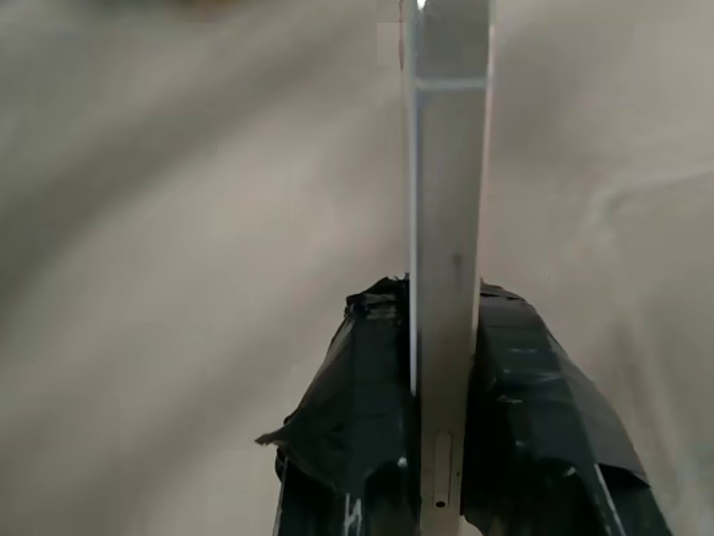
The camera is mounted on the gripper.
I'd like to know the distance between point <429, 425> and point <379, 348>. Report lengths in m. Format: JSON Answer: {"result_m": 0.012}
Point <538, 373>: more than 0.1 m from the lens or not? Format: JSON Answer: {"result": false}
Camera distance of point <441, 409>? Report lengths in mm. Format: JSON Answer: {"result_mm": 67}
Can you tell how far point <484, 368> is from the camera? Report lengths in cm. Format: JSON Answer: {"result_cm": 6.5}
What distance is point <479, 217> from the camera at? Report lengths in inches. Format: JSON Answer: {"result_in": 2.4}
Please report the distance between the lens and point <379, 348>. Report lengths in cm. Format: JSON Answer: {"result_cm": 6.7}
